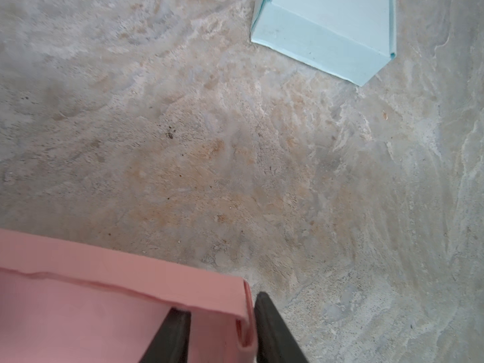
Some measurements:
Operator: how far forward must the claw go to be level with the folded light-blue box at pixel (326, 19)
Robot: ~0.207 m
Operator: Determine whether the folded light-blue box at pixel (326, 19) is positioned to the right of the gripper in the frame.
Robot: yes
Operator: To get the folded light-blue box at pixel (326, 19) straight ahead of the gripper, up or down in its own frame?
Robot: up
